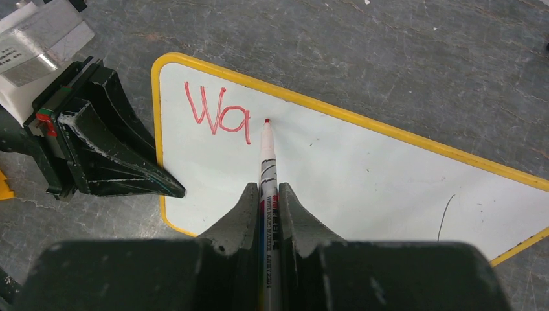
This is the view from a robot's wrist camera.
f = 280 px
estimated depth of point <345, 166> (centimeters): 20.4
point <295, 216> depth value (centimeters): 9.5
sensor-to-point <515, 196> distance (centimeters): 18.6
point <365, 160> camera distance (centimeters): 19.7
